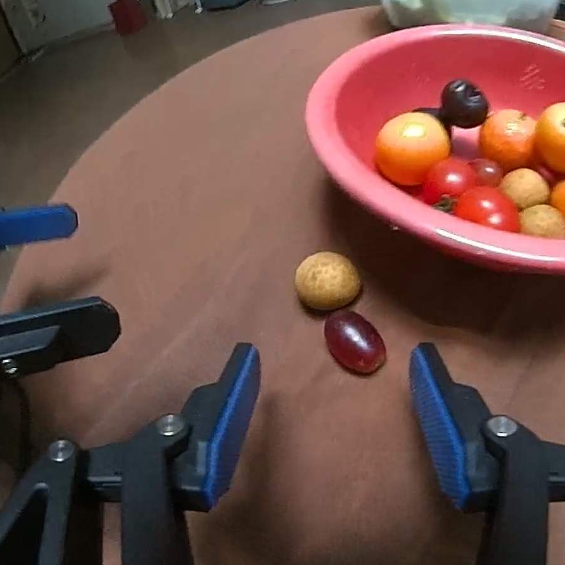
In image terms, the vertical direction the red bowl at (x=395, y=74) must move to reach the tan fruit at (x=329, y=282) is down.
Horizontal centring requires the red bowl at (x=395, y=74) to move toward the left.
